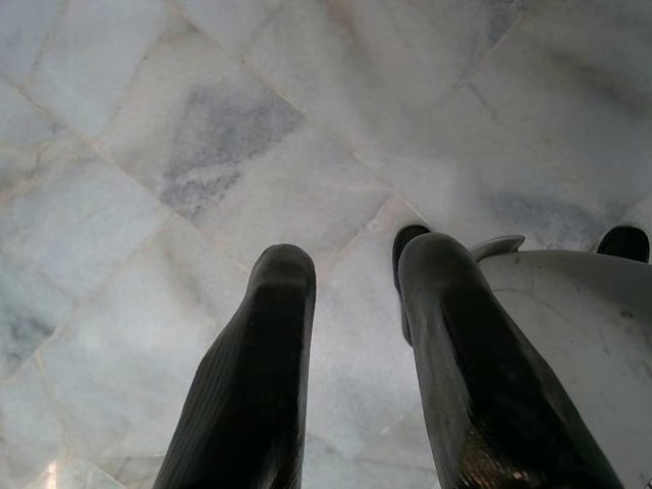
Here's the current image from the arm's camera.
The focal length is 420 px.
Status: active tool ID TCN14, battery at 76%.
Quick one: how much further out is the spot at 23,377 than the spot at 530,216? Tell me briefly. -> The spot at 23,377 sits 9.9 cm further back.
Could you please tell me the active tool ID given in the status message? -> It is TCN14.
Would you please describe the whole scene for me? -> The camera looks down past two dark gripper fingers towards a pale stone floor with grey veining and thin joint lines. On the right is a whitish, rounded surface with a few marks on it, and small black rounded shapes are visible near its edge and beside the right finger.
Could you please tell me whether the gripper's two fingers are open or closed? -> The gripper's fingers are open.
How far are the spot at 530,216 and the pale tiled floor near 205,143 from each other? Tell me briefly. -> ~51.6 cm
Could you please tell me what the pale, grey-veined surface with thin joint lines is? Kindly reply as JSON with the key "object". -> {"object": "floor"}
